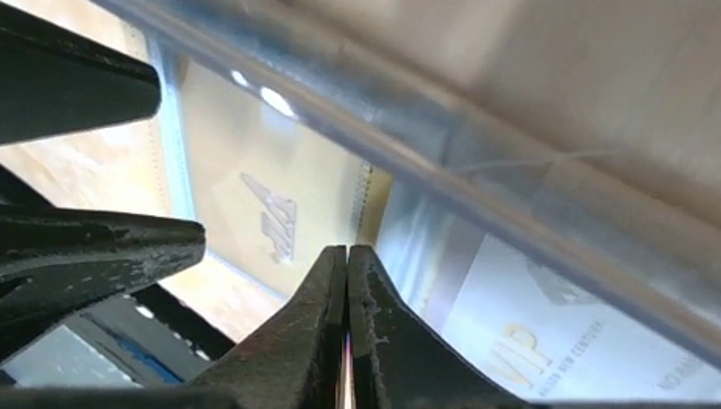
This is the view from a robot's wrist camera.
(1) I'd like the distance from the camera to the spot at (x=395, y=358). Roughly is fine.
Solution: Around 9 cm
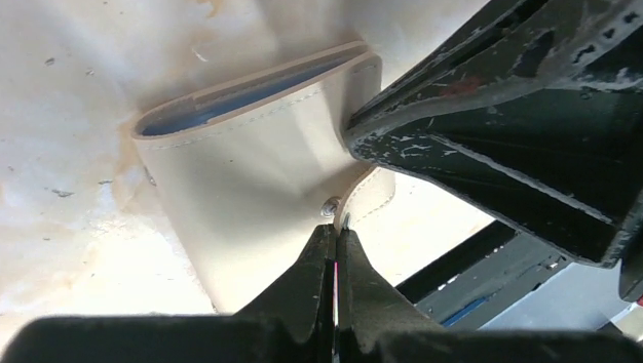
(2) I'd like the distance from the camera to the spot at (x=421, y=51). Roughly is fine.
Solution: Around 16 cm
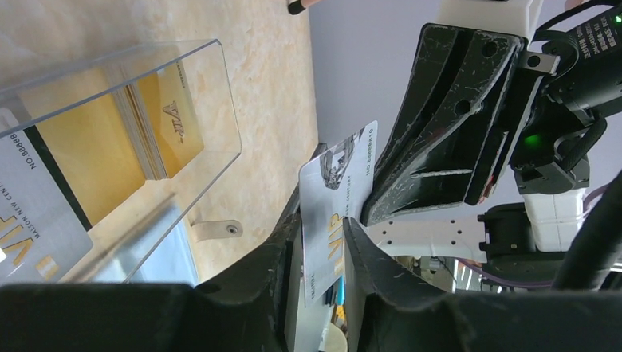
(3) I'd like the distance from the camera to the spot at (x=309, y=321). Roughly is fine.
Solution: Around 83 cm
